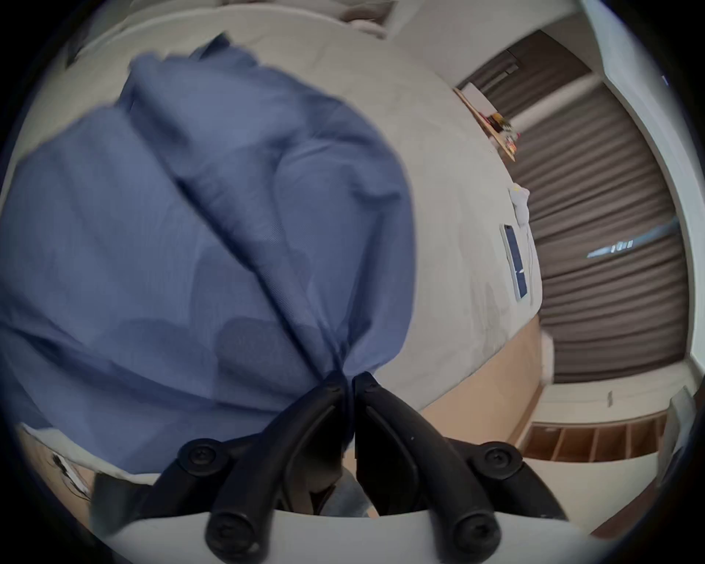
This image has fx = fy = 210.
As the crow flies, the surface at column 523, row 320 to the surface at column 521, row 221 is 257 millimeters.
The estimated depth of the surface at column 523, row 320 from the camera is 334 millimeters.
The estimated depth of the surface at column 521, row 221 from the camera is 403 millimeters.
